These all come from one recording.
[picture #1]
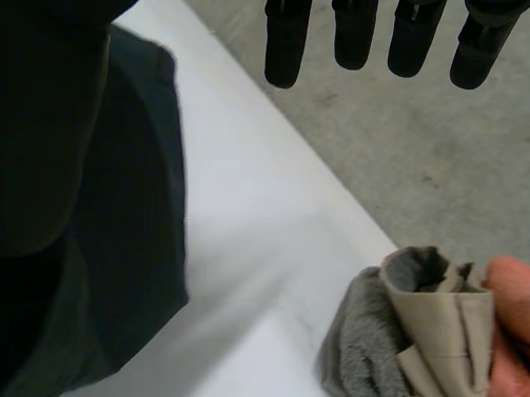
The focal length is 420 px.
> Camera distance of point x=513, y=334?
about 24.3 cm
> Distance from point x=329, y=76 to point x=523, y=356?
about 52.4 cm
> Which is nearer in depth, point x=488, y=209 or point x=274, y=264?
point x=274, y=264
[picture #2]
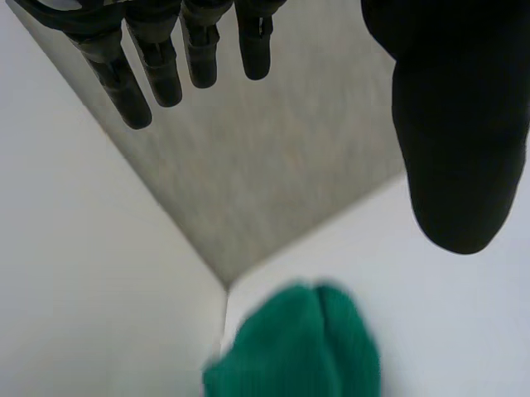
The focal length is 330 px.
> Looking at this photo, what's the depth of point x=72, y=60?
about 55.1 cm
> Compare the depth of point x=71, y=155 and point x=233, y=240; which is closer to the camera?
point x=71, y=155
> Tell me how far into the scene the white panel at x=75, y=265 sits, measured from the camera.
about 34.0 cm
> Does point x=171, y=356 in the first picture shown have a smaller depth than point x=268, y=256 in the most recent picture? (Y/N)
Y
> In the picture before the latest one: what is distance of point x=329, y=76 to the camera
about 67.1 cm
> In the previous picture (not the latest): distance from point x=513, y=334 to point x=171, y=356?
about 20.2 cm
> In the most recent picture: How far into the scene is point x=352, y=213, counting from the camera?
about 60.9 cm
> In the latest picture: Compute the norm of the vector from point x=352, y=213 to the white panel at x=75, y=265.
about 45.5 cm
